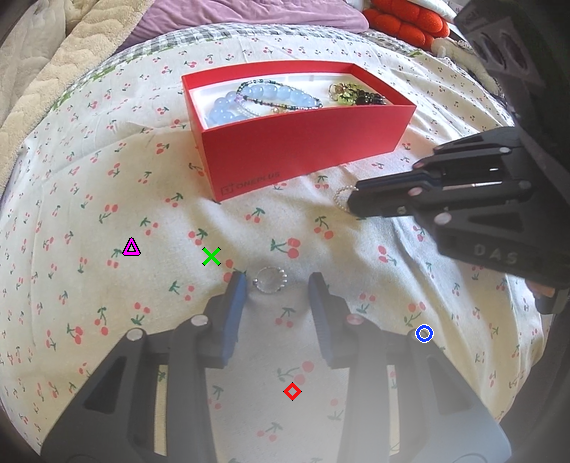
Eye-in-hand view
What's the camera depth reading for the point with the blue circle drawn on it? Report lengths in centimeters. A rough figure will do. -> about 6 cm
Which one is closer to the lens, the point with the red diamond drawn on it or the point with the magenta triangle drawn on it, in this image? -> the point with the red diamond drawn on it
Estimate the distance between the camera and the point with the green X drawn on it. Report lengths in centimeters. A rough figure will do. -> about 12 cm
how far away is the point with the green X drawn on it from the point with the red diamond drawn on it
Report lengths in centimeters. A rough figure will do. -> about 8 cm
